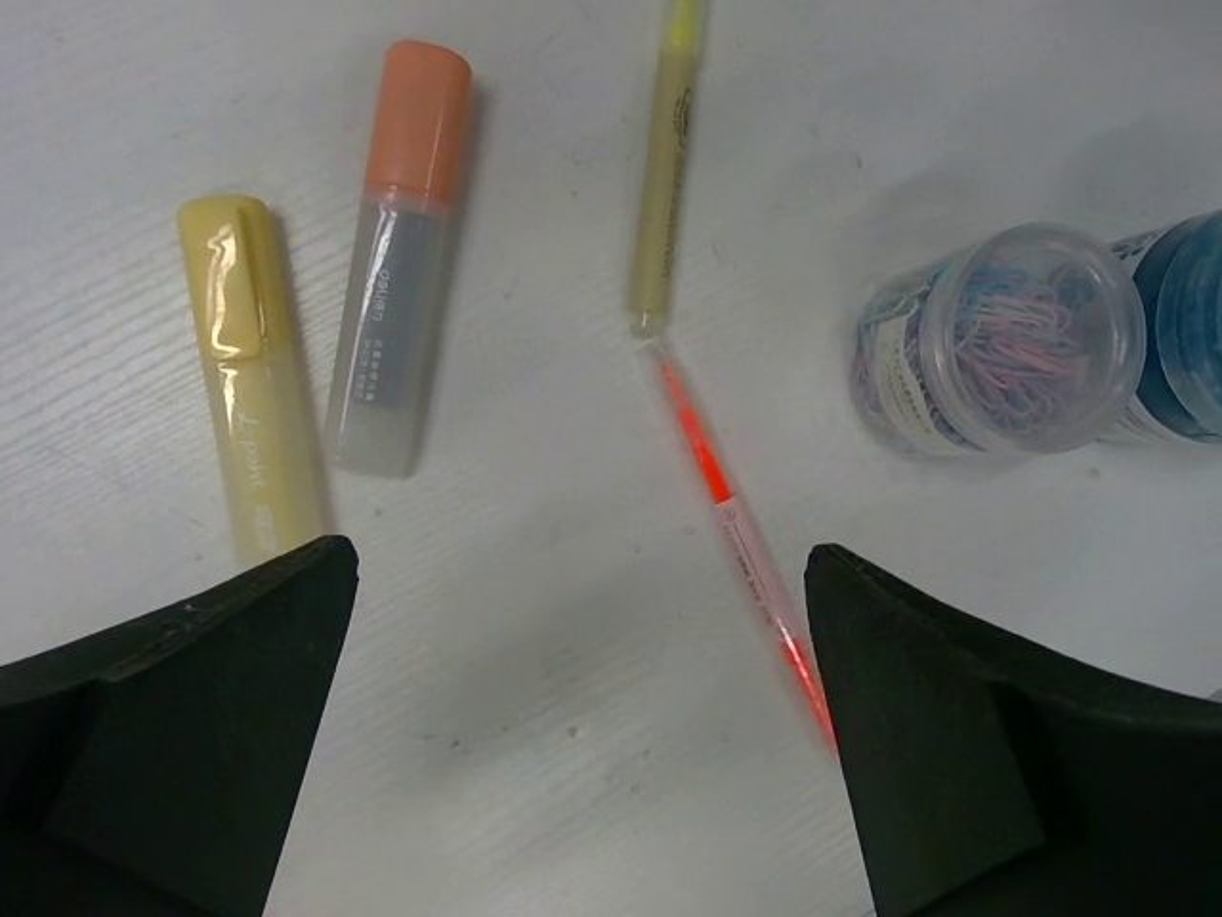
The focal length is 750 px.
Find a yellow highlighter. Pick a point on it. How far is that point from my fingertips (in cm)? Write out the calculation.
Where the fingertips would meet: pixel (575, 555), depth ≈ 14.9 cm
Yellow highlighter: pixel (231, 247), depth ≈ 19.3 cm
Ahead = object depth - fingertip depth = 19.3 - 14.9 = 4.4 cm
Right of the fingertips ≈ -9.1 cm
Down from the fingertips ≈ -7.5 cm
Straight-line distance = √(ahead² + right² + down²) = √(4.4² + (-9.1)² + (-7.5)²) = 12.6 cm
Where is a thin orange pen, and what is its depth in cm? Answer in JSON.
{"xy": [749, 549], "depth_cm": 23.3}
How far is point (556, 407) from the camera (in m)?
0.222
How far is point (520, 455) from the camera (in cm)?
22.1
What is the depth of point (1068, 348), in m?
0.196
